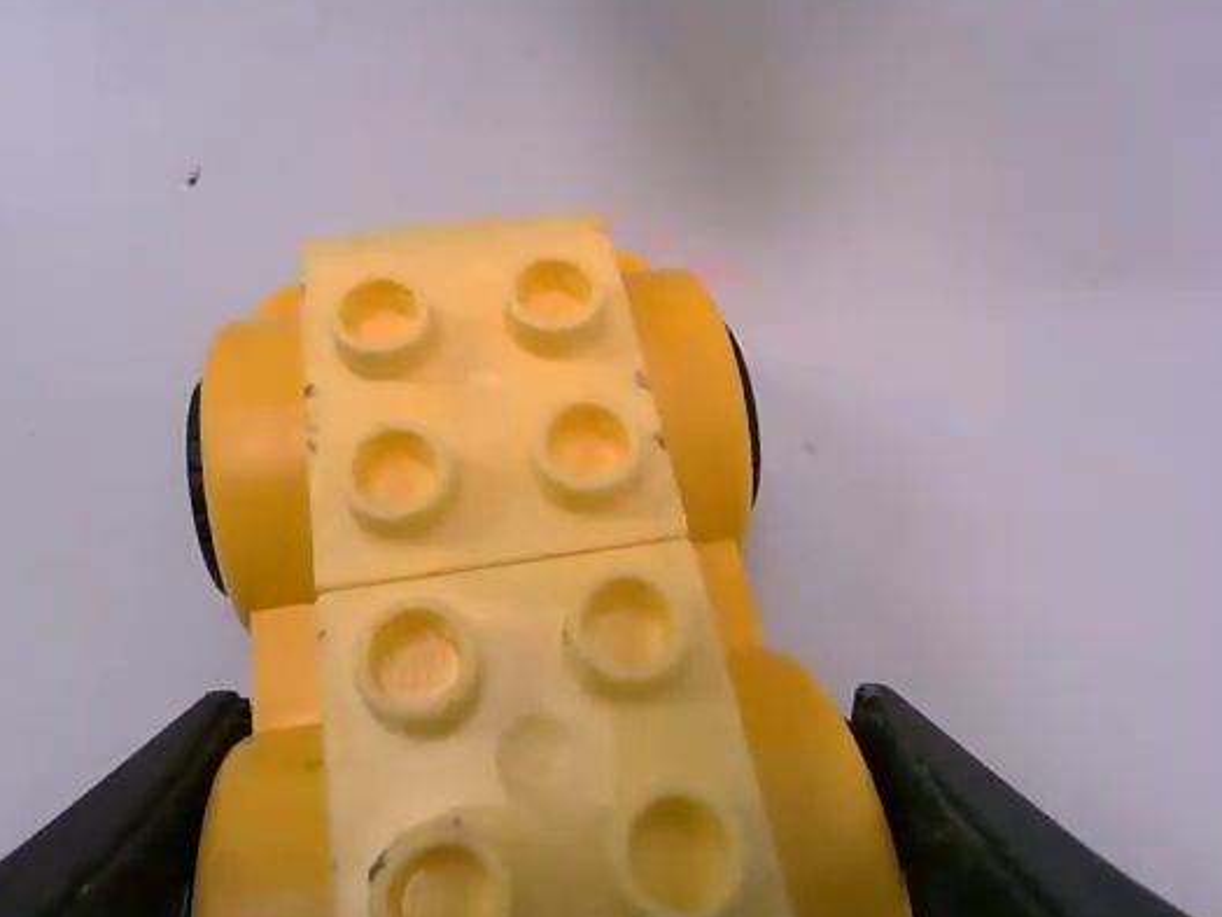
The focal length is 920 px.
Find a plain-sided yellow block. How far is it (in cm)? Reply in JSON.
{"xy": [542, 782], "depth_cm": 7.1}
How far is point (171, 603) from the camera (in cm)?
11.8
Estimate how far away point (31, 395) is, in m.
0.134
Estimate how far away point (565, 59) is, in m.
0.169
